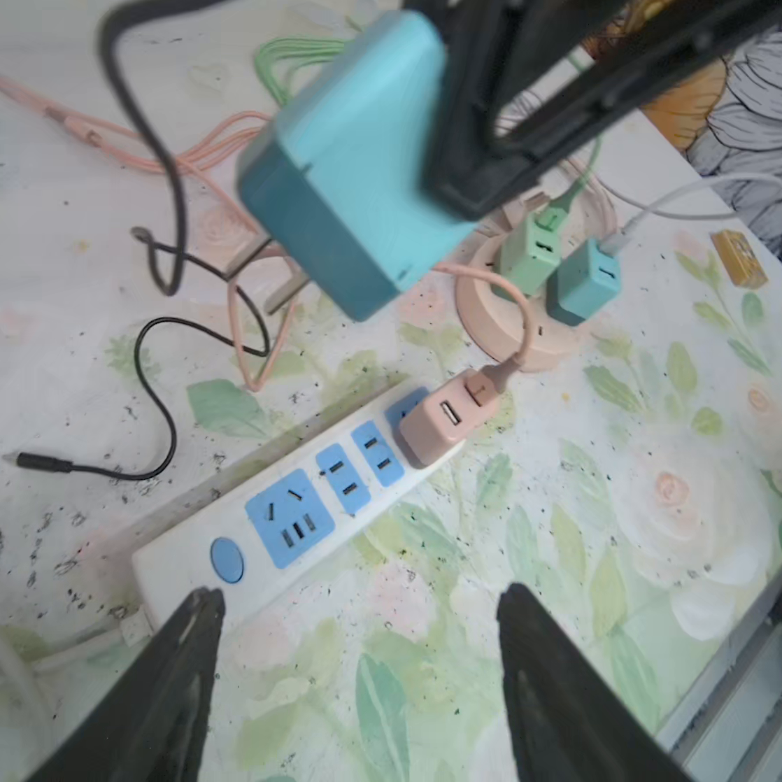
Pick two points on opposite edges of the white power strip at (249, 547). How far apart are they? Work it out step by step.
Actual size ~ 13.8 cm
Endpoints: (148, 612), (400, 451)
Size in pixels = sqrt((400 - 148)**2 + (612 - 451)**2) = 299 px
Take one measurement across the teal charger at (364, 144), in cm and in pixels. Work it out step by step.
Actual size ~ 4.1 cm
Endpoints: (308, 85), (458, 242)
Size in pixels = sqrt((458 - 308)**2 + (242 - 85)**2) = 217 px
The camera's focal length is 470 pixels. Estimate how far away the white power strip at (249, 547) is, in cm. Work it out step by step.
Depth = focal length * actual size / size in pixels = 470 * 13.8 / 299 = 21.7 cm
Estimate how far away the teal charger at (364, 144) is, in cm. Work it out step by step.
Depth = focal length * actual size / size in pixels = 470 * 4.1 / 217 = 8.9 cm
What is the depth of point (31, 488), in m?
0.233
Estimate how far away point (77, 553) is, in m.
0.226
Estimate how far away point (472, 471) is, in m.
0.305
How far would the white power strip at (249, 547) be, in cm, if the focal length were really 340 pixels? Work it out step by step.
Depth = focal length * actual size / size in pixels = 340 * 13.8 / 299 = 15.7 cm
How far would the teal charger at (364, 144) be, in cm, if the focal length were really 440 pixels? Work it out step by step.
Depth = focal length * actual size / size in pixels = 440 * 4.1 / 217 = 8.3 cm
